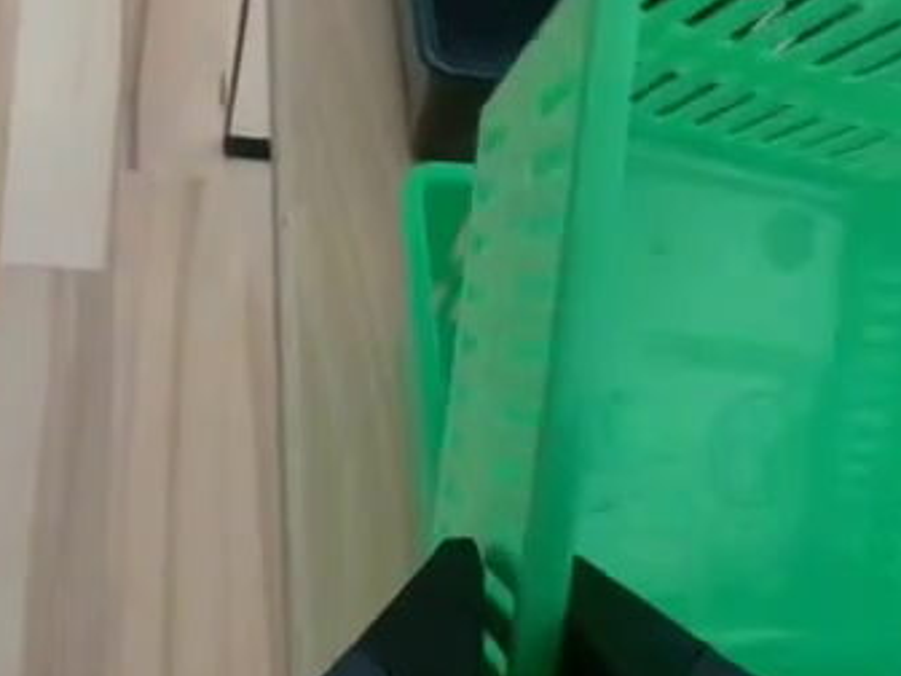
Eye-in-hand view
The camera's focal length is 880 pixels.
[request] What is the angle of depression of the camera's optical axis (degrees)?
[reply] around 59°
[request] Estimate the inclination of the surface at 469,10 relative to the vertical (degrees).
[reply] around 87°
